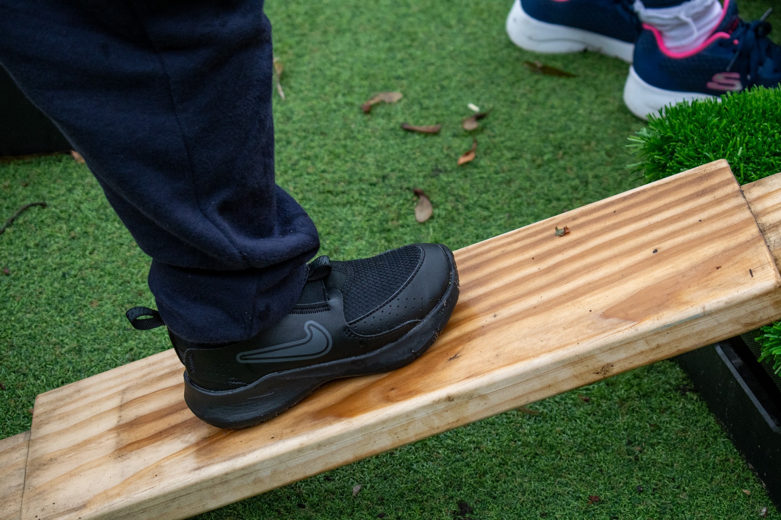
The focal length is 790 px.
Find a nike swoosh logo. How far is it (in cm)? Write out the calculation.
Position in the image: (292, 348)
Edge pixels: (239, 362), (330, 337)
Size in the image = √((330 − 239)² + (362 − 337)²) = 94 px
Real size ≈ 6.3 cm
Distance = focal length × real size / size in the image = 790 × 6.3 / 94 = 52.9 cm
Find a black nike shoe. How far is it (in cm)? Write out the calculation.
Position in the image: (322, 335)
Edge pixels: (184, 398), (456, 274)
Size in the image = √((456 − 184)² + (398 − 274)²) = 299 px
Real size ≈ 20.4 cm
Distance = focal length × real size / size in the image = 790 × 20.4 / 299 = 53.9 cm
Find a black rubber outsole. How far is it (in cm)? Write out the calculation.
Position in the image: (315, 375)
Edge pixels: (201, 420), (449, 319)
Size in the image = √((449 − 201)² + (420 − 319)²) = 268 px
Real size ≈ 18.4 cm
Distance = focal length × real size / size in the image = 790 × 18.4 / 268 = 54.2 cm
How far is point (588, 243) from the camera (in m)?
0.58
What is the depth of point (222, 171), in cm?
44.8
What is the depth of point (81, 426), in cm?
59.8
